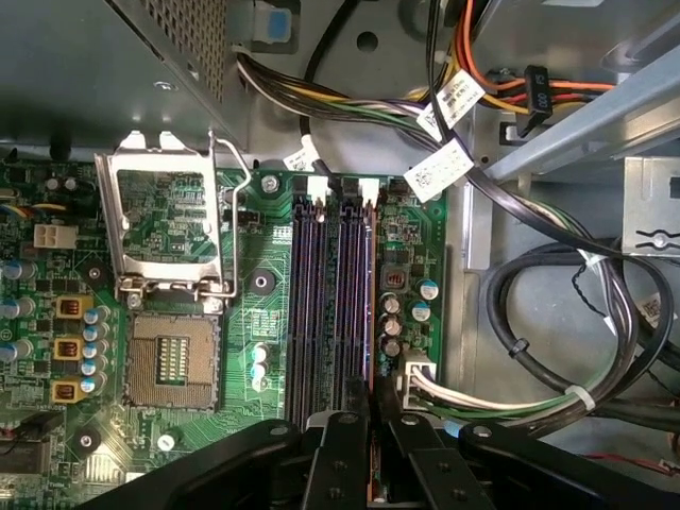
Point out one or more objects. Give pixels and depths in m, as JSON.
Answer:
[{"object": "small round capacitors", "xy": [394, 320], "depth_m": 0.174}, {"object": "green circuit board", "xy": [260, 320], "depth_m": 0.186}]

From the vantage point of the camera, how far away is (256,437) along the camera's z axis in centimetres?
9.9

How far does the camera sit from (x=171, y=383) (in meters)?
0.185

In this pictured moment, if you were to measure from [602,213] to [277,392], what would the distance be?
16.9 centimetres

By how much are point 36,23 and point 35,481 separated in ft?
0.632

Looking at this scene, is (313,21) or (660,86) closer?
(660,86)

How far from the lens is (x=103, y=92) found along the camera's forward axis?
0.414ft

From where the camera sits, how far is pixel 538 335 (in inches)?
7.85

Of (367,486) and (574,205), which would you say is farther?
(574,205)

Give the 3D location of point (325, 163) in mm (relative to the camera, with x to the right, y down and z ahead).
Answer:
(-7, -44, 194)

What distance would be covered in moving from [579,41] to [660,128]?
0.196 feet

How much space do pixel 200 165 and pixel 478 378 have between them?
156 millimetres

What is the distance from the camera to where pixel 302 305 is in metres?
0.180

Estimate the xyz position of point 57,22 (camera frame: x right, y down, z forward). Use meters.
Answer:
(-0.060, -0.050, 0.088)

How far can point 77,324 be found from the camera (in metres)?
0.185

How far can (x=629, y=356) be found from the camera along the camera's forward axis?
0.134 m

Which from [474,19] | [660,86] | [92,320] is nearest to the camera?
[660,86]

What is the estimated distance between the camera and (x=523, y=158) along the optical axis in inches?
5.44
